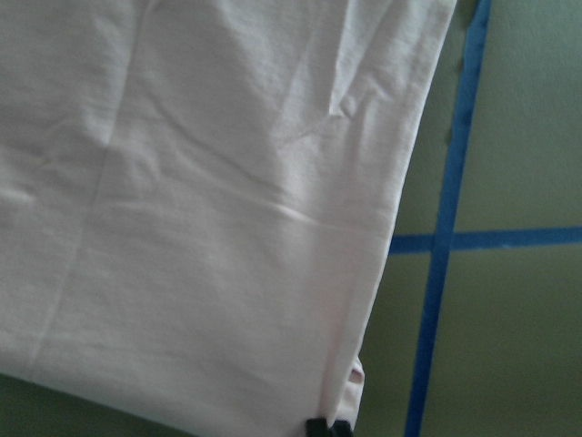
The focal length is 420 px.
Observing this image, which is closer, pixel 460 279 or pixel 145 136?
pixel 145 136

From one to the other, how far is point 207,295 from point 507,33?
18.1cm

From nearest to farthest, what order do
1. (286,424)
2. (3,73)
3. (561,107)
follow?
(3,73) < (286,424) < (561,107)

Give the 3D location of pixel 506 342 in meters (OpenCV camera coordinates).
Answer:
(0.123, 0.072, 0.240)

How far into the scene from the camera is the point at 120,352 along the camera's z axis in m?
0.178

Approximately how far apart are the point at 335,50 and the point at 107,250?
12.7 cm

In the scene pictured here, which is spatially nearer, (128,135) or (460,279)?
(128,135)

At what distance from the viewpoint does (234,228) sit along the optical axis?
0.181 m

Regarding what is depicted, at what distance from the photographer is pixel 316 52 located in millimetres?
174

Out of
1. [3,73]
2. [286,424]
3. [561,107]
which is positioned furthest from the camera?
[561,107]

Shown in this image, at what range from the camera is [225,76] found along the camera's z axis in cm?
16.8

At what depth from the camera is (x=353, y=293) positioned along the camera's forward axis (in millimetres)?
186

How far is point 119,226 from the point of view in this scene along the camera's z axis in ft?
0.580

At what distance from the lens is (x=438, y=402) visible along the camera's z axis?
0.240 m

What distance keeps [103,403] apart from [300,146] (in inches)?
5.63

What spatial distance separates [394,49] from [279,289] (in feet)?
0.375

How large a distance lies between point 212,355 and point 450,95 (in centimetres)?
15.9

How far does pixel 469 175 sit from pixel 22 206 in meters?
0.201

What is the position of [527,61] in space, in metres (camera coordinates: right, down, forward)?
(0.111, -0.073, 0.197)

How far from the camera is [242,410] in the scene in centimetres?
18.1

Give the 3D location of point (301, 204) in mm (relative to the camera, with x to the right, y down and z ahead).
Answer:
(4, -6, 184)

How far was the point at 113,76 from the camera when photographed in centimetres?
16.0
